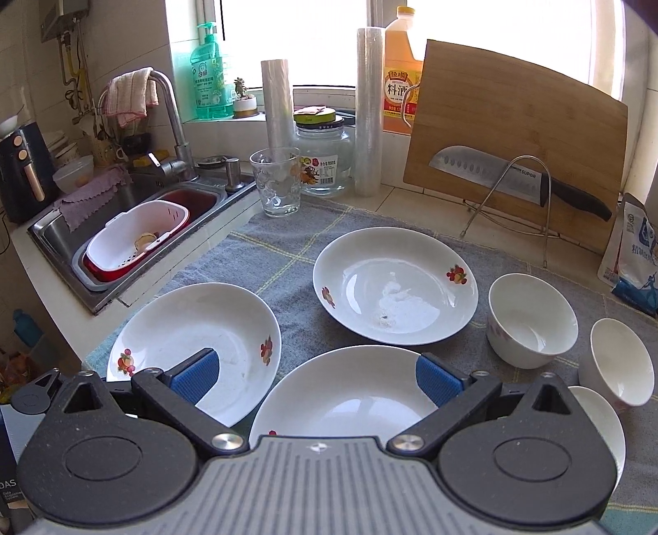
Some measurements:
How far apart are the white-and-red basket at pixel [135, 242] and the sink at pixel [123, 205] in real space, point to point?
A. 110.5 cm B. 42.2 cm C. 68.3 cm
B
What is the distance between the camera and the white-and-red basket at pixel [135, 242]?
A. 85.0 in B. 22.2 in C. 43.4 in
B
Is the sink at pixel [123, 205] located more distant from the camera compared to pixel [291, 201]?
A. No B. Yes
B
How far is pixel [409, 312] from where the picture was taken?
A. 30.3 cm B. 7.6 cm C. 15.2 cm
A
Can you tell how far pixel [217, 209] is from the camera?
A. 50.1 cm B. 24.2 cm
A
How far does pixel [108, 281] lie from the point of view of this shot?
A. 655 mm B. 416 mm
B
